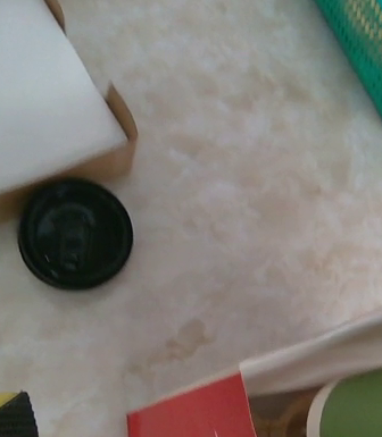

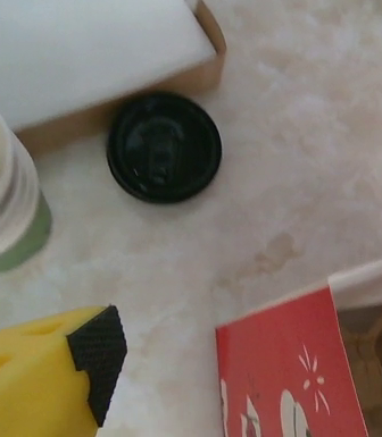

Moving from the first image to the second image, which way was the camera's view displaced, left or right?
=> left
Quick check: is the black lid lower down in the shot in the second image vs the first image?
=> no
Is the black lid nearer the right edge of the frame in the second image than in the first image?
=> yes
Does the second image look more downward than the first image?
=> yes
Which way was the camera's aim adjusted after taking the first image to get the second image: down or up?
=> down
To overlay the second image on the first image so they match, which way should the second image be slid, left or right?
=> left
